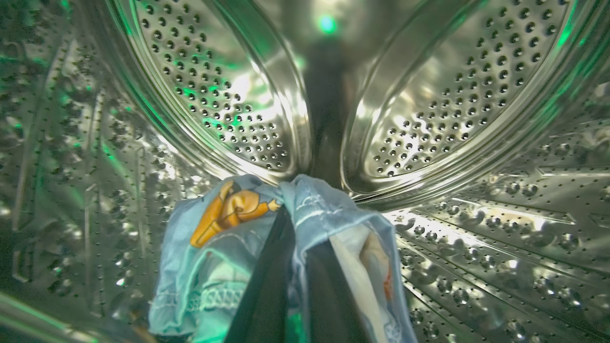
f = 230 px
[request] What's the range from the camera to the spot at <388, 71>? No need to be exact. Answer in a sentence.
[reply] From where the picture was taken, the spot at <388, 71> is about 10 inches away.
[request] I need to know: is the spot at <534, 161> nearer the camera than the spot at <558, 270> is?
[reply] No.
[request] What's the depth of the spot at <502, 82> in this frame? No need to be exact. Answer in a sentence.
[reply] The distance between the lens and the spot at <502, 82> is 10 inches.
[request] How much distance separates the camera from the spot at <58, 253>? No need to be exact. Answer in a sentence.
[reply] Looking through the camera, the spot at <58, 253> is about 7 inches away.
